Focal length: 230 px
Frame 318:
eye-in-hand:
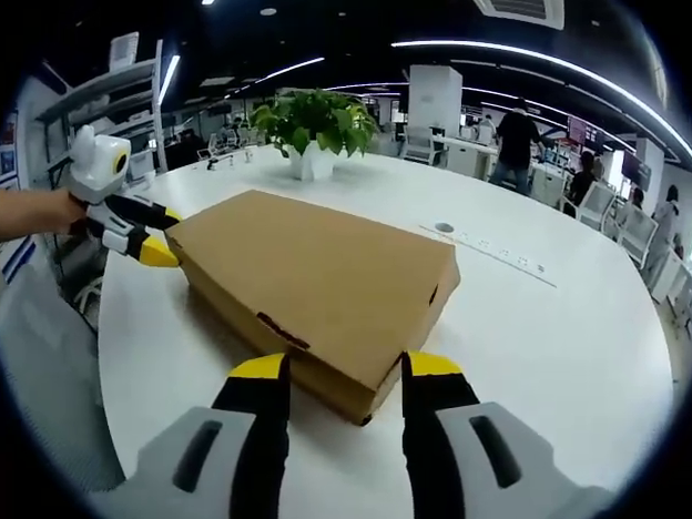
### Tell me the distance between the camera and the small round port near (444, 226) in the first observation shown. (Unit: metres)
0.435

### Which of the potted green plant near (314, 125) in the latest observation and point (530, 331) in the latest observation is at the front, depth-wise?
point (530, 331) in the latest observation

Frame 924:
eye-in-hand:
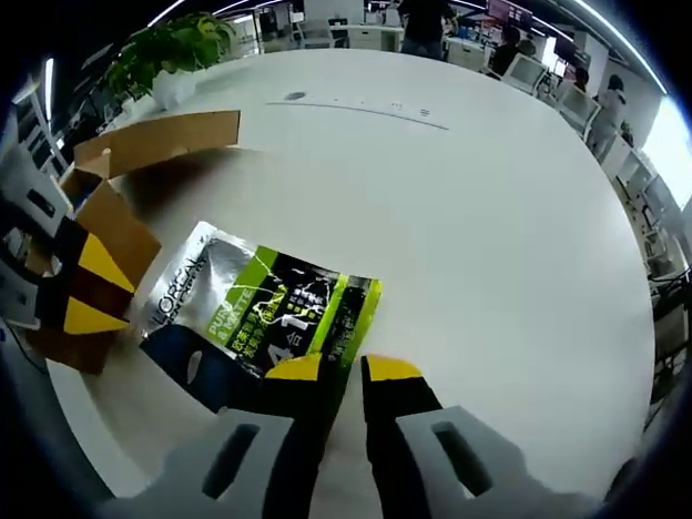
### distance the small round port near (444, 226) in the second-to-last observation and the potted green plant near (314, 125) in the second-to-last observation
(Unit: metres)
0.430

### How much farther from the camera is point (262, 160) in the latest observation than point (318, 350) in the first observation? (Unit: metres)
0.113

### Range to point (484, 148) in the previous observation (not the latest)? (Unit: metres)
2.490

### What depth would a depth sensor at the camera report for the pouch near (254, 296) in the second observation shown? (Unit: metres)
0.142

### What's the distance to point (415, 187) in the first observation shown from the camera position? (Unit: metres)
0.642

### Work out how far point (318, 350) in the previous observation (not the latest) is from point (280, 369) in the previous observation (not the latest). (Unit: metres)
0.023

